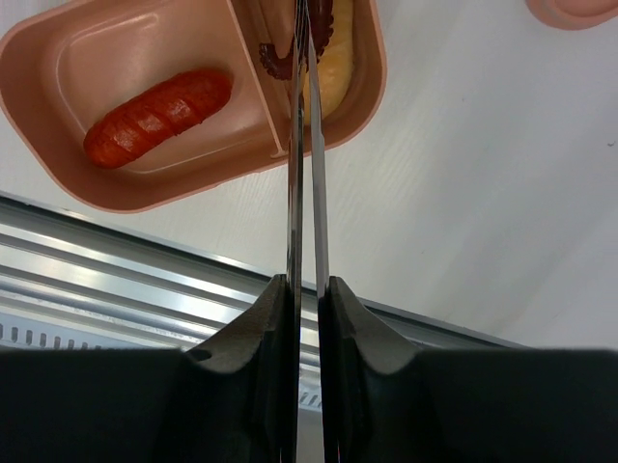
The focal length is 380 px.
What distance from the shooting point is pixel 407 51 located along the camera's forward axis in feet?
0.72

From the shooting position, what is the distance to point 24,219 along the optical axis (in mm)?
265

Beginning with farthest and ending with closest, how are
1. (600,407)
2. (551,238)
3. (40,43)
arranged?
1. (551,238)
2. (40,43)
3. (600,407)

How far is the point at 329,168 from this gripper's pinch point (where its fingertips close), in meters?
0.13

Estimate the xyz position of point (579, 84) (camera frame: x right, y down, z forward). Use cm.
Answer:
(17.0, -9.7, 23.8)

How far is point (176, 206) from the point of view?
264mm

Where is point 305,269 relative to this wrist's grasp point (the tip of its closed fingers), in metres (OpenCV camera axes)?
(-0.004, 0.008, 0.152)

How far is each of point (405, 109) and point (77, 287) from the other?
0.28m

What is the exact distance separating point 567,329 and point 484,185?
198mm

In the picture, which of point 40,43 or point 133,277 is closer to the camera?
point 40,43

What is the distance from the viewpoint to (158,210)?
26.4 centimetres

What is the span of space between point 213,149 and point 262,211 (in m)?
0.06

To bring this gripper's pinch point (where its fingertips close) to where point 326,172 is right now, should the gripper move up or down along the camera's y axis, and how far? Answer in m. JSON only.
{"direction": "up", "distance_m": 0.063}

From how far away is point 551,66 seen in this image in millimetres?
231

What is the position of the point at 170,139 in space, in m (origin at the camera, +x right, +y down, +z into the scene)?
(-0.088, -0.059, 0.232)

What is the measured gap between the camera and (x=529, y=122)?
249 mm

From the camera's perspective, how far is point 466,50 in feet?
0.73

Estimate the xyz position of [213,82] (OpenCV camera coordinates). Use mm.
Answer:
(-53, -81, 200)

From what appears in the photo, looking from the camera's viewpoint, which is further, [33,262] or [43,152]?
[33,262]

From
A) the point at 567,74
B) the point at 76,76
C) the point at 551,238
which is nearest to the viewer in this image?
the point at 76,76

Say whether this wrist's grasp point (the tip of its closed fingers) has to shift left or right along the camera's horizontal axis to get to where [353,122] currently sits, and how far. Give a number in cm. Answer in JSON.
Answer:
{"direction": "right", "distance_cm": 2.4}

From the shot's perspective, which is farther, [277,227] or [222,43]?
[277,227]

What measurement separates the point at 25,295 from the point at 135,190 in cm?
15.5

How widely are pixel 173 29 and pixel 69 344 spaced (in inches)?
10.89

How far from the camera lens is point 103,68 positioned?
0.21 meters

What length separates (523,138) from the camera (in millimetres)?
255

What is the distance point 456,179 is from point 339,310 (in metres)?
0.20
